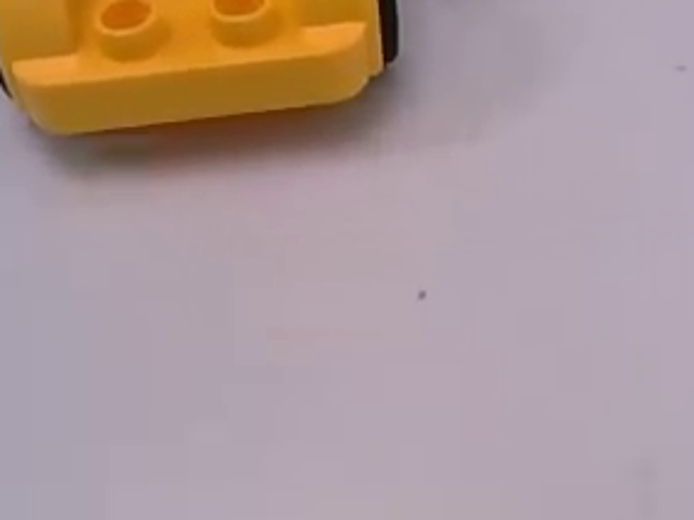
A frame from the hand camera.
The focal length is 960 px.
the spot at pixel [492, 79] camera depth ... 161 millimetres
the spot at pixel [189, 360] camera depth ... 130 millimetres
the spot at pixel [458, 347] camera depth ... 127 millimetres
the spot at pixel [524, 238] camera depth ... 139 millimetres
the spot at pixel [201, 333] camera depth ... 132 millimetres
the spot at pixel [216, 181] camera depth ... 151 millimetres
